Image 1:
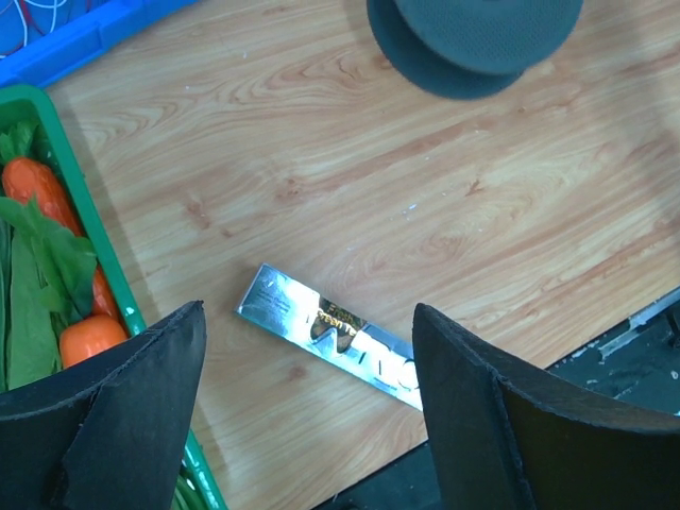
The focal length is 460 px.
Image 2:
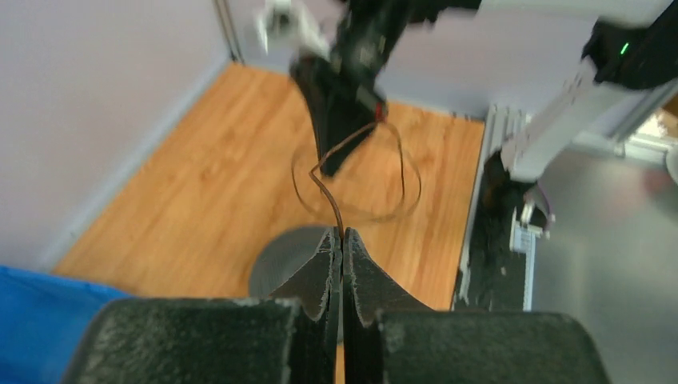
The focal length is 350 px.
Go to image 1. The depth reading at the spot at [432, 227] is 47.2 centimetres.
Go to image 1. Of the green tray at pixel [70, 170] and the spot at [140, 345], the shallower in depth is the spot at [140, 345].
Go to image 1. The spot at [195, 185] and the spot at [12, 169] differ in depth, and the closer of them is the spot at [12, 169].
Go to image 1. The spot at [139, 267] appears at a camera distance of 38.6 centimetres.
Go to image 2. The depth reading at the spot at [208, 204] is 70.9 centimetres.
